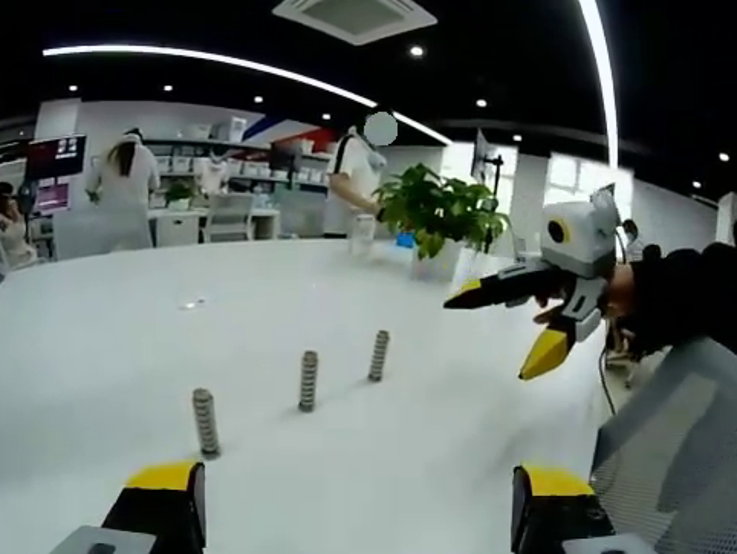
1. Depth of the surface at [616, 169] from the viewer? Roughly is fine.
12 feet.
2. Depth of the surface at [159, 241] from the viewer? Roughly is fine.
8 feet.
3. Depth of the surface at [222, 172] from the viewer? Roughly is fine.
13 feet.
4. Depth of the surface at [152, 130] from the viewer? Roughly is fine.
13 feet.
